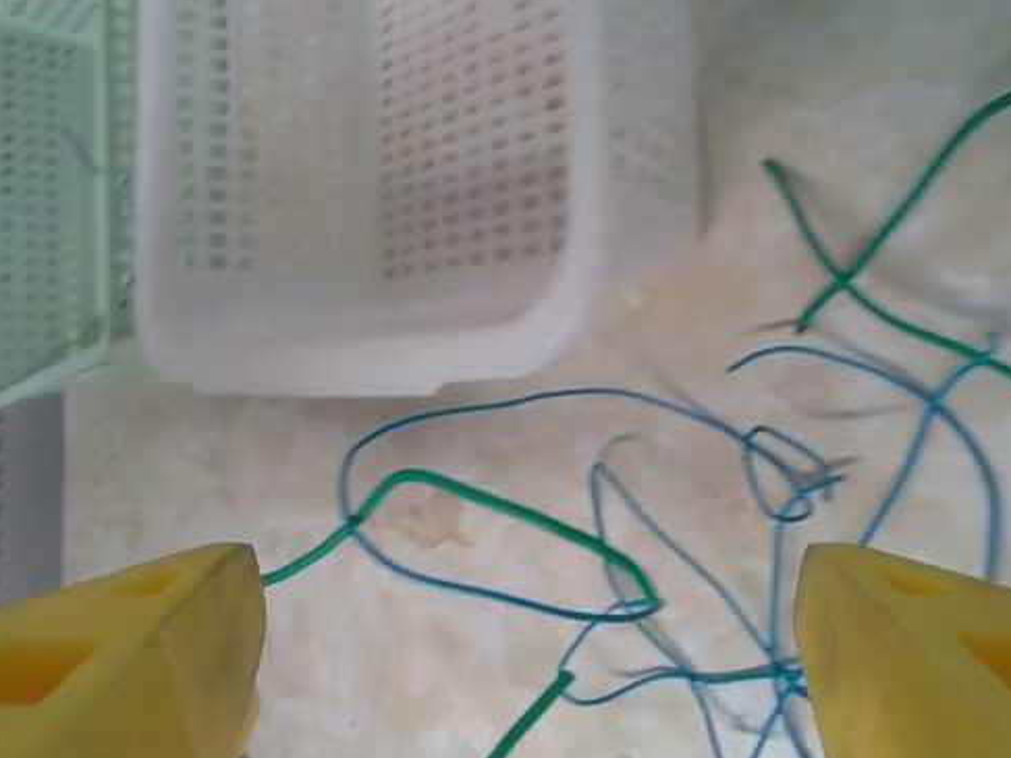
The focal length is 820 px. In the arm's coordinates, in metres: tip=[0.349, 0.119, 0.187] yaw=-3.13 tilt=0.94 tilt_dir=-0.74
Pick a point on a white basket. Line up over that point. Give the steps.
White basket: pixel (416, 109)
Where the gripper would land: (991, 466)
Gap right in the image ~ -0.233 m
Gap up in the image ~ 0.153 m
Image right, in the arm's axes = (cos(yaw), sin(yaw)) = (cos(-3.13), sin(-3.13)) = (-1.000, -0.012)
Image up, in the arm's axes = (-sin(yaw), cos(yaw)) = (0.012, -1.000)
Move = gap right * image right + gap up * image up = -0.233 * (-1.000, -0.012) + 0.153 * (0.012, -1.000) = (0.235, -0.150) m
New position = tip + move = (0.349, 0.119) + (0.235, -0.150) = (0.584, -0.031) m
Length of the move = sqrt(0.235**2 + (-0.150)**2) = 0.279 m
Lined up already (within 0.02 m)? 0.279 >= 0.02, so no
